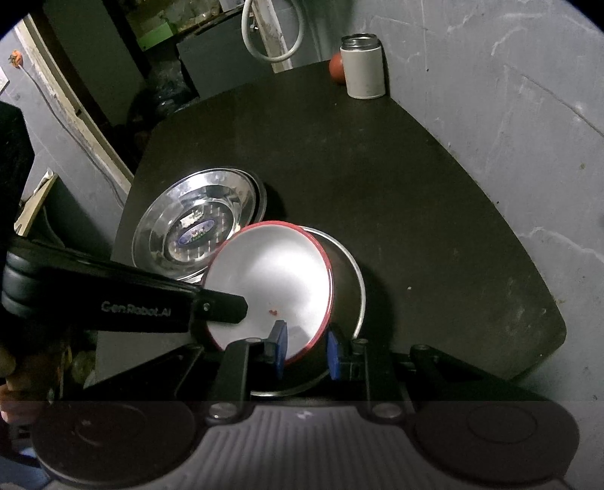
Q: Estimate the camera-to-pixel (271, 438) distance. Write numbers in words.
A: five centimetres
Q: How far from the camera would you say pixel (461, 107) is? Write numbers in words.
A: twenty-five centimetres
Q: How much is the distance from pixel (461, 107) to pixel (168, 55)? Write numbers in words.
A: two hundred four centimetres
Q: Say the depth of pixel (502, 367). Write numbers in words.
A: seventeen centimetres
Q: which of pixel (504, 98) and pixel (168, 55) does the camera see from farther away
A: pixel (168, 55)
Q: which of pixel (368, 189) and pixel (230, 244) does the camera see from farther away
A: pixel (368, 189)
